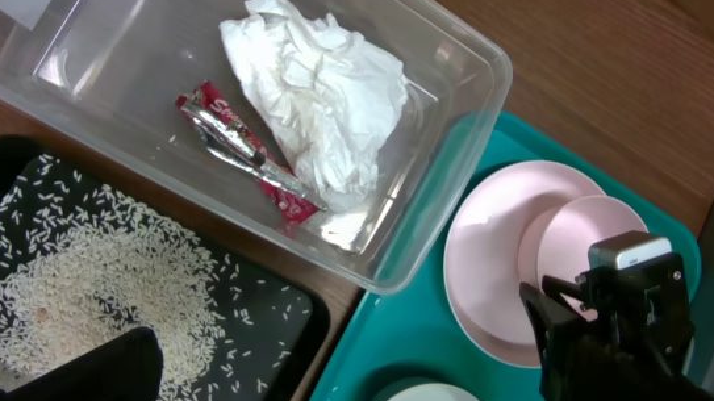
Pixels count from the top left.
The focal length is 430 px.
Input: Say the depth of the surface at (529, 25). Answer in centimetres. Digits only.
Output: 40.4
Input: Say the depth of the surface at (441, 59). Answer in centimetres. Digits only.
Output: 33.1
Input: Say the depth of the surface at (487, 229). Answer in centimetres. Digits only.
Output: 38.5
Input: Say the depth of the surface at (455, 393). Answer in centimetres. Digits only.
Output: 36.7
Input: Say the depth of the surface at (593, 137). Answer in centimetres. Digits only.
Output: 41.6
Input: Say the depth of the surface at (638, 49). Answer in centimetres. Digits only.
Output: 42.6
